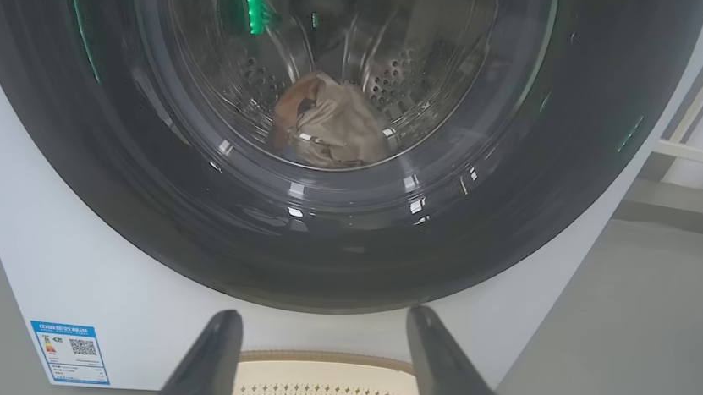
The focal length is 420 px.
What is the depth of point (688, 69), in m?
0.316
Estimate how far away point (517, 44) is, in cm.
31.0
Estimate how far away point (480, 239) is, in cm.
34.9
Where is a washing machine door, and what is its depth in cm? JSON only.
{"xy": [337, 262], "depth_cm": 35.8}
